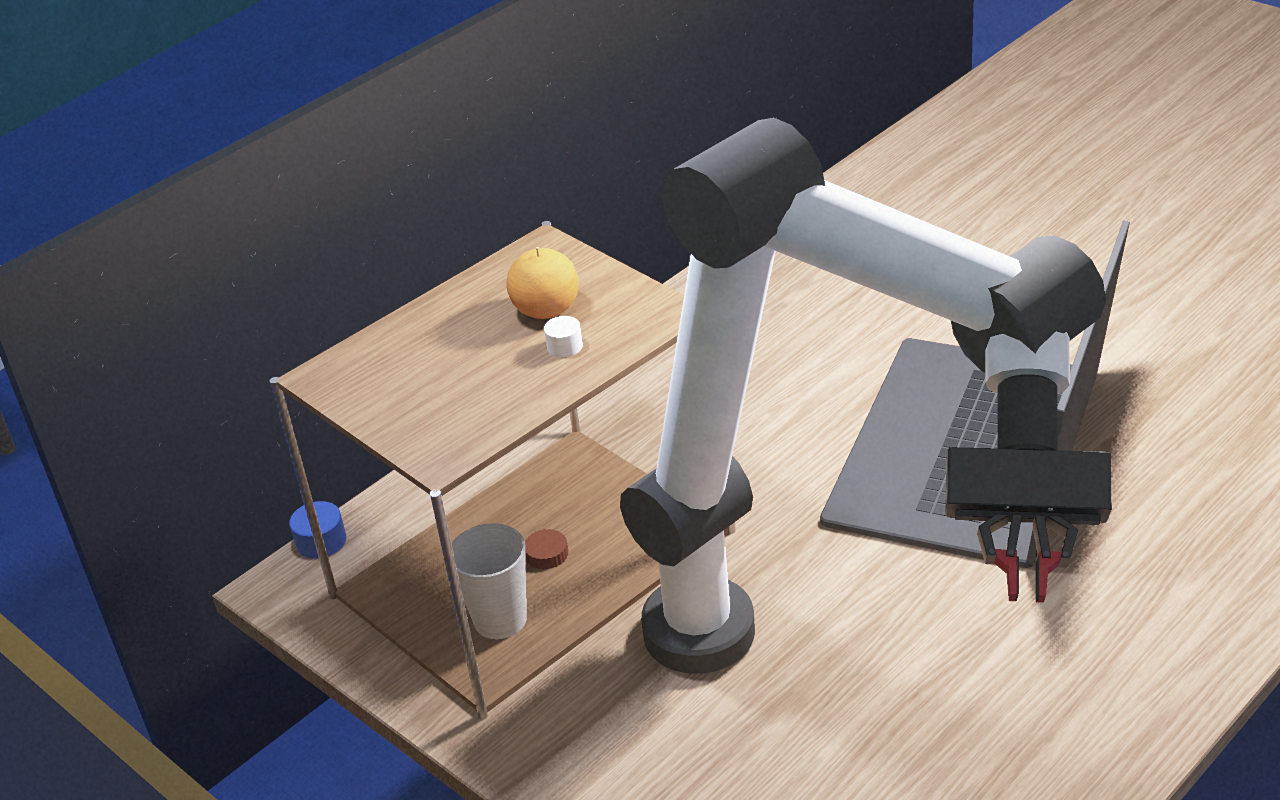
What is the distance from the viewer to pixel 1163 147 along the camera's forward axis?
8.334ft

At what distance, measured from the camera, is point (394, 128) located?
2.337 metres

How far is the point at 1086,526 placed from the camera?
195.0cm

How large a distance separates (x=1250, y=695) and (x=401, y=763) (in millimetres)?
1274

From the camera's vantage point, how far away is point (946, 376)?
2.158 meters

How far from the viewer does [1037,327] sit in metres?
1.458

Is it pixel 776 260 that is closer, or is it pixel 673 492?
pixel 673 492

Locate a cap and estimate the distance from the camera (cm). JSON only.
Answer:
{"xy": [546, 549], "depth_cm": 196.3}

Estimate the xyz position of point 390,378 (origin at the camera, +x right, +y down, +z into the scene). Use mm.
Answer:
(-248, -21, 1767)

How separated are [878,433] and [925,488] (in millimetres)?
110

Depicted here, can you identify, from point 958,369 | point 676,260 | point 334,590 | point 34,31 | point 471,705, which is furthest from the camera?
point 34,31

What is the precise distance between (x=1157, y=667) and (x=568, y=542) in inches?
25.34

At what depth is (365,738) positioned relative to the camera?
2.612m

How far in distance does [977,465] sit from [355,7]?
341.5 centimetres

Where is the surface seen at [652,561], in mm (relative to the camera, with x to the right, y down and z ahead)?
(14, 178, 1956)

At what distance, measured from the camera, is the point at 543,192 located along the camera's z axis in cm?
260.1

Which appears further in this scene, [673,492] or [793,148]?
[673,492]

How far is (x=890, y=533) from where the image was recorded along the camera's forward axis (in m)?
1.953
